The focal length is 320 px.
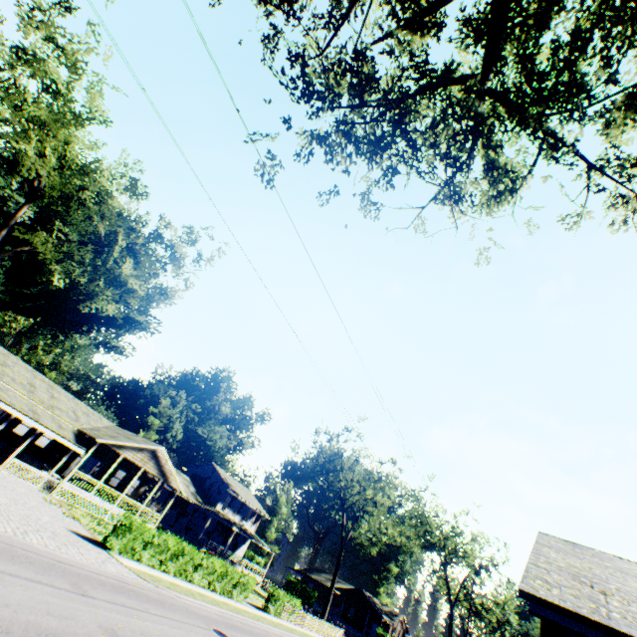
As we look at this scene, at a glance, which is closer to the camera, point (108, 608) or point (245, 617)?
point (108, 608)

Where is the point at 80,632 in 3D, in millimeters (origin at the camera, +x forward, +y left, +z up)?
(8891, 6654, -8766)

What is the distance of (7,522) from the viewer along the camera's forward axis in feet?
44.1

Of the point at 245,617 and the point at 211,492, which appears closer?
the point at 245,617

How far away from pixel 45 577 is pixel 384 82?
20.0 meters

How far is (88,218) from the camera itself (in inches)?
968

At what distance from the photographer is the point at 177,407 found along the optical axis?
60.6 meters

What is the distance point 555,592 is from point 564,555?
299cm

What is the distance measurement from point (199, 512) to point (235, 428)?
25.1 metres

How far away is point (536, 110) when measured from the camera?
6.76 m

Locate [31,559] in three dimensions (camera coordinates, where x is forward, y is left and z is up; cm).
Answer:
(1148, 1035, -870)

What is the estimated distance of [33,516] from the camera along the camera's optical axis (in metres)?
16.6

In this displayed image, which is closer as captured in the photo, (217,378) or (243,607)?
(243,607)

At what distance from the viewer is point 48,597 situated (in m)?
9.71

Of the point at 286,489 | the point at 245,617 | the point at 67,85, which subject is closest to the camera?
the point at 67,85

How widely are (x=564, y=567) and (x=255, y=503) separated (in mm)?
55642

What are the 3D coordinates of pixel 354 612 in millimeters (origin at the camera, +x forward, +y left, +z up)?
(61312, -6993, -56618)

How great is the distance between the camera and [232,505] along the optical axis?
46969 millimetres

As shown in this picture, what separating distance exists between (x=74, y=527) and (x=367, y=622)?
64.5 m

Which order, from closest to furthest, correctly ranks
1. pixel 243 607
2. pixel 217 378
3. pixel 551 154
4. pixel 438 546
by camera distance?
pixel 551 154 < pixel 243 607 < pixel 438 546 < pixel 217 378

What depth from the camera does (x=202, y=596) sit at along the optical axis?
20.4m

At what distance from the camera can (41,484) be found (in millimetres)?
23922

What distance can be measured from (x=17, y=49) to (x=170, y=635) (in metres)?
30.8
